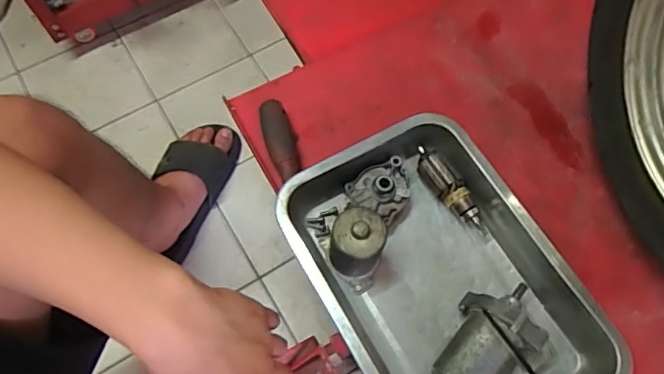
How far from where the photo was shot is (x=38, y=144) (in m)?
0.41

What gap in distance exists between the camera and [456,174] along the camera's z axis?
527mm

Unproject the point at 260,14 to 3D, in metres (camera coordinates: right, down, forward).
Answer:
(-0.145, -0.351, 1.061)

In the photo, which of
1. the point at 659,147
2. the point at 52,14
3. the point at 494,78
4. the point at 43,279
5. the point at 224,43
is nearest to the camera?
the point at 43,279

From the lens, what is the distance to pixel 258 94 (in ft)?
1.98

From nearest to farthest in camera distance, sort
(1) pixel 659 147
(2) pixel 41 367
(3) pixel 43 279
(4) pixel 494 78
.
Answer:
(3) pixel 43 279, (2) pixel 41 367, (1) pixel 659 147, (4) pixel 494 78

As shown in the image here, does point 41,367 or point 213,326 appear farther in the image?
point 41,367

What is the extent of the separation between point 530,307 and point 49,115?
47.1cm

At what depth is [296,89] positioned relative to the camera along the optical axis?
0.60 meters

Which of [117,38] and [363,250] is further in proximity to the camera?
[117,38]

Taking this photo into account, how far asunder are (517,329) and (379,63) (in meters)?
0.34

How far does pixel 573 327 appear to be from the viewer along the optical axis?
0.49 m

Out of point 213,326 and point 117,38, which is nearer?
point 213,326

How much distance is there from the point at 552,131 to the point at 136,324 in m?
0.47

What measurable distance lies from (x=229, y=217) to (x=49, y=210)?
57.7cm

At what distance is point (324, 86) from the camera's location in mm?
604

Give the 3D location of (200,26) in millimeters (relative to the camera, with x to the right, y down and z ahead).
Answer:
(-274, -333, 1086)

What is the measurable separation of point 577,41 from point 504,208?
0.838ft

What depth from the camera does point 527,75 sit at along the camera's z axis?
61.7 centimetres

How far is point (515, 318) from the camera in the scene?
44.1cm

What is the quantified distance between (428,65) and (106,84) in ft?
2.24

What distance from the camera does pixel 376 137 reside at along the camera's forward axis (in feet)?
1.75

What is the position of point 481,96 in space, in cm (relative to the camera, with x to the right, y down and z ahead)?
(17.4, -10.5, 60.6)
